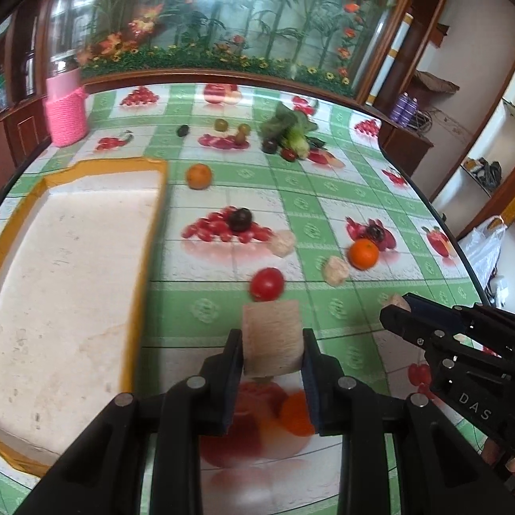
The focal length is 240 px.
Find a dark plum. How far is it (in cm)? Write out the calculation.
Pixel: (240, 219)
Endpoints: (231, 229), (249, 210)
Apparent size = sqrt((249 - 231)**2 + (229 - 210)**2) = 26 px
True size ~ 2.7 cm
Depth = focal length * true size / apparent size = 240 * 2.7 / 26 = 24.9 cm
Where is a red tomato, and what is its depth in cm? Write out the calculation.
Pixel: (267, 284)
Endpoints: (249, 284), (284, 284)
Apparent size = 284 - 249 = 35 px
True size ~ 2.9 cm
Depth = focal length * true size / apparent size = 240 * 2.9 / 35 = 19.9 cm
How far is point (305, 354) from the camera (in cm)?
10.0
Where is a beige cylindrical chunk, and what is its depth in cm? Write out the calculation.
Pixel: (272, 317)
Endpoints: (242, 340), (303, 337)
Apparent size = sqrt((303 - 242)**2 + (340 - 337)**2) = 61 px
True size ~ 2.6 cm
Depth = focal length * true size / apparent size = 240 * 2.6 / 61 = 10.2 cm
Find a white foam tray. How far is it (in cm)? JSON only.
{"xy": [64, 277], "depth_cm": 16.7}
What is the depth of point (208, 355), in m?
0.173
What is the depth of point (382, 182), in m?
0.437
